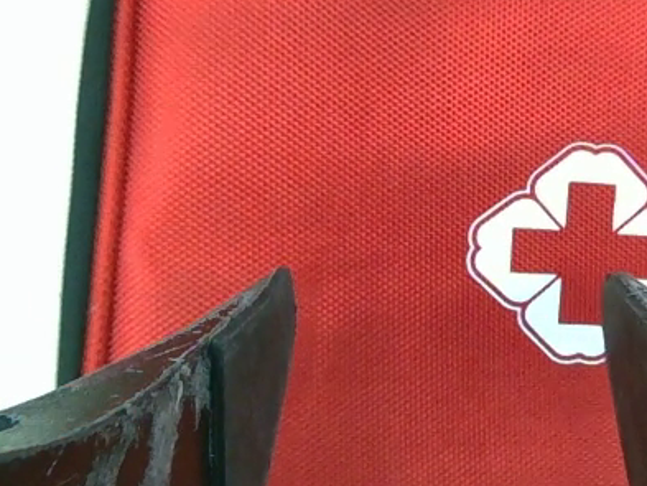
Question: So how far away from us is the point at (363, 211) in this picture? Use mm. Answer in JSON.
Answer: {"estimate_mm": 182}

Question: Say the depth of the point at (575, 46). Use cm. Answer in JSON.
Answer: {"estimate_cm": 17.9}

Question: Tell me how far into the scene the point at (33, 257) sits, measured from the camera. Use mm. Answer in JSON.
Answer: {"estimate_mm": 276}

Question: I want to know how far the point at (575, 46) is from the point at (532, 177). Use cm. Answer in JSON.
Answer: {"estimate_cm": 3.7}

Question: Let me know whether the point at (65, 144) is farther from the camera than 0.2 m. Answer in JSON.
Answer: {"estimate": true}

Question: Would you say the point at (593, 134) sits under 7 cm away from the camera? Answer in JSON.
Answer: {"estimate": false}

